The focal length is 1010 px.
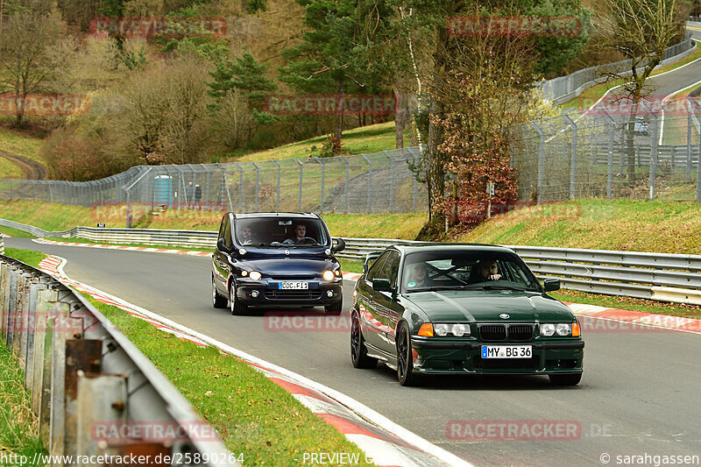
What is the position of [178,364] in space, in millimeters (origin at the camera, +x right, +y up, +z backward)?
(-1708, -1304, -10070)

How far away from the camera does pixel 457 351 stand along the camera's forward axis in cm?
949

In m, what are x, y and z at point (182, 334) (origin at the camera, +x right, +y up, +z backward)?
(-2.30, -1.38, -13.93)

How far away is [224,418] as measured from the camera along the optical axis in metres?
7.27

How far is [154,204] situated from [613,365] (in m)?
53.9

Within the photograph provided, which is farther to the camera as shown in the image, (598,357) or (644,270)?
(644,270)

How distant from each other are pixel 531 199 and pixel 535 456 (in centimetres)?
2641

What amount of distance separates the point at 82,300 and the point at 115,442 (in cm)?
292

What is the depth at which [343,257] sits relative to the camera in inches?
1369

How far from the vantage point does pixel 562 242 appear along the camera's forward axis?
88.5 ft

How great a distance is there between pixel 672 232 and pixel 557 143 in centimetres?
829

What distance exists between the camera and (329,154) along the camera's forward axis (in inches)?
2906

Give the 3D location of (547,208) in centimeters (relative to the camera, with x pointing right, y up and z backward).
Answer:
(593, 74, -3061)

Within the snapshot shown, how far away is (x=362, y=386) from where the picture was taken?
10.0m

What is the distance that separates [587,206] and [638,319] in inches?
471

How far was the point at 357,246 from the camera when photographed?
111 feet

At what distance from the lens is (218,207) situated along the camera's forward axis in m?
55.6

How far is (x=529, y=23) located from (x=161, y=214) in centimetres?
3247

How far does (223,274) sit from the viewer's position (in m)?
18.2

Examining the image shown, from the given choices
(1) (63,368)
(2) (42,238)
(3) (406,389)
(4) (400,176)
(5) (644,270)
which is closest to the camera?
(1) (63,368)

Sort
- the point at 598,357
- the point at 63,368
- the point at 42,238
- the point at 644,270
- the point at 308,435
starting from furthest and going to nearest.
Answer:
the point at 42,238, the point at 644,270, the point at 598,357, the point at 308,435, the point at 63,368

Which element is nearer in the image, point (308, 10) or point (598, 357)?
point (598, 357)

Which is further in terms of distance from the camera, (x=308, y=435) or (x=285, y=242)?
(x=285, y=242)
